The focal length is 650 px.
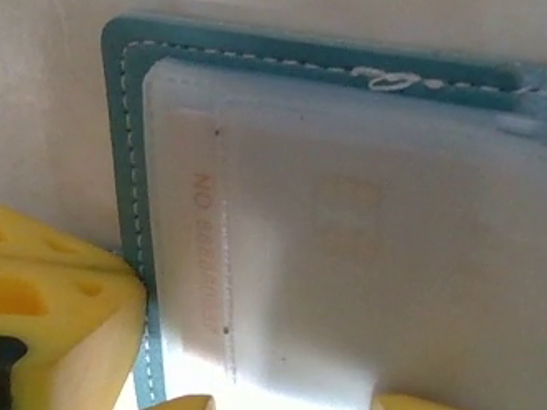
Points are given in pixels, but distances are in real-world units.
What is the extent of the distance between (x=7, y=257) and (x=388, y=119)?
56 millimetres

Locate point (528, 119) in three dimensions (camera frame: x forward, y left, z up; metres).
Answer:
(0.071, -0.029, 0.010)

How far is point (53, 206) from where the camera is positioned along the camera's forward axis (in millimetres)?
120

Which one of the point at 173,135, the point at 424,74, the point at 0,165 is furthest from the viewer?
the point at 0,165

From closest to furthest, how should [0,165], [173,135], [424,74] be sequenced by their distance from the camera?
[424,74], [173,135], [0,165]

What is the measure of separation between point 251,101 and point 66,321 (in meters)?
0.038

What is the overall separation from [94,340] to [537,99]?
0.063m

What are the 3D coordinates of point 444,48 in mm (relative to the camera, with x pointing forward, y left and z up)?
(74, -20, 18)

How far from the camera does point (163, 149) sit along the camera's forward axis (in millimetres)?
98

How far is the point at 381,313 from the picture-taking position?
0.090 m

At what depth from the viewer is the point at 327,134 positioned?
0.274 ft

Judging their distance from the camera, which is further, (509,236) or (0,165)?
(0,165)

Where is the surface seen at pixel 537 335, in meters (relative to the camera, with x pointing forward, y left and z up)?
(0.080, -0.033, -0.016)

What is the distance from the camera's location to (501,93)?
7.1cm

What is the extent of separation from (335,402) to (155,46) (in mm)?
60

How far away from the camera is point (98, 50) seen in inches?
3.91

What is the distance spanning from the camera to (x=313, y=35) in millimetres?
81

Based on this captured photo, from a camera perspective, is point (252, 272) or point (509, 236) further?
point (252, 272)

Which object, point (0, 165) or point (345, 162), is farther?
point (0, 165)

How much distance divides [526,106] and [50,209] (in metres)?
0.086

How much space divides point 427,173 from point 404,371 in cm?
3.0

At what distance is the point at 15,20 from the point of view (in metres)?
0.105

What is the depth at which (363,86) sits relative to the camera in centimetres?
8.0
